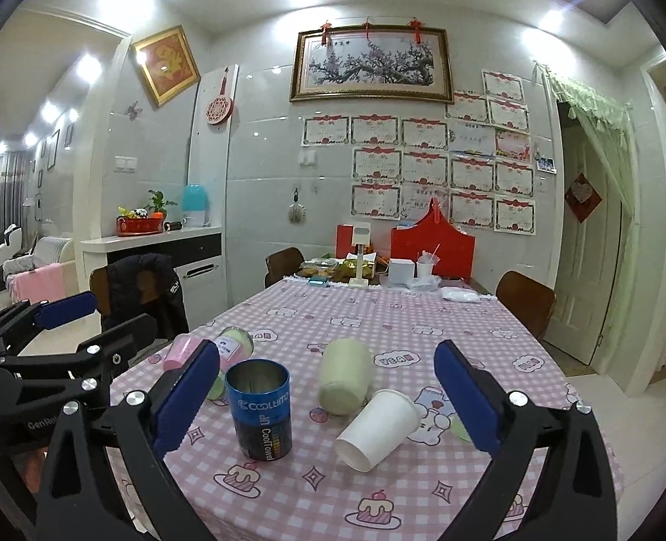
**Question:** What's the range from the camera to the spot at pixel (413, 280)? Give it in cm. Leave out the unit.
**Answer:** 103.5

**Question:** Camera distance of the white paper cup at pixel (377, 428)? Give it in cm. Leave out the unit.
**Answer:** 24.9

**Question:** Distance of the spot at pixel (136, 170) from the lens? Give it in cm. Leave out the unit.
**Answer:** 119.3

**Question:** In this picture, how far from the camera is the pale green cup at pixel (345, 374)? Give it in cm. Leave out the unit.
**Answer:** 33.5

